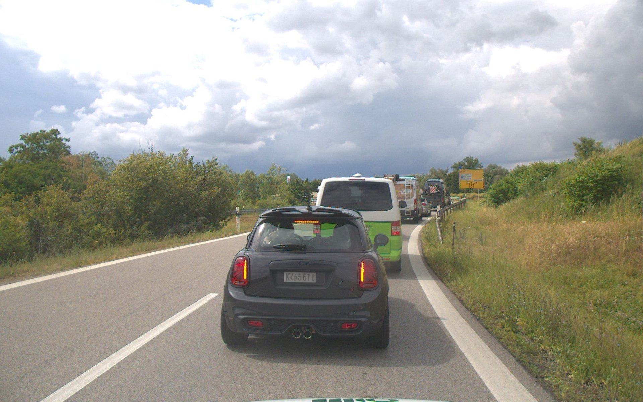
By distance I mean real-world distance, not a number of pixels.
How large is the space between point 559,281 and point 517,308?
16.8ft

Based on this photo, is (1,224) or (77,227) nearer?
(1,224)

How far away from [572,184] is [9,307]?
23.6 metres

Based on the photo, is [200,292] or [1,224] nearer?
[200,292]

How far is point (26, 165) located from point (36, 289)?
71.1 metres

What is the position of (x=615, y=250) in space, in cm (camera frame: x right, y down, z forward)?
(629, 110, 1179)

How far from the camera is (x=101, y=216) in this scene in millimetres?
26939

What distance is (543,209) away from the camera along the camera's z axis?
2681 cm

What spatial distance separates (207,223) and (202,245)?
13.7 m

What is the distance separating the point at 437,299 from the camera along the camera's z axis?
8413 millimetres

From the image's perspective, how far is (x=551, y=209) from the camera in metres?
26.8

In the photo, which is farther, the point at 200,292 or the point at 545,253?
the point at 545,253

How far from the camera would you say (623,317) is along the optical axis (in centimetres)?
830

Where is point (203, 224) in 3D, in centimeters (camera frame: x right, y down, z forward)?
(-645, 136, 2831)

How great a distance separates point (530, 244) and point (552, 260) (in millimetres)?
2109

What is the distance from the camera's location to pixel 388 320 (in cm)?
518

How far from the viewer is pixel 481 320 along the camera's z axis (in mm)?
6997

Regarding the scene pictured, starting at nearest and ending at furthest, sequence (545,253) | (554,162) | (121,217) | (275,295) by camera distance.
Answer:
(275,295) < (545,253) < (121,217) < (554,162)

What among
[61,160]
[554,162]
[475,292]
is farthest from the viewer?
[61,160]

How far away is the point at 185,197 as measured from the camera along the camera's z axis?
97.3 ft

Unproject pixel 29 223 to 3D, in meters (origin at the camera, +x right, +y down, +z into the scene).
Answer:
(-11.08, 0.93, 20.16)

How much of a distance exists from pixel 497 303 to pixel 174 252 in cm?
997

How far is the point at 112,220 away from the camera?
24856mm
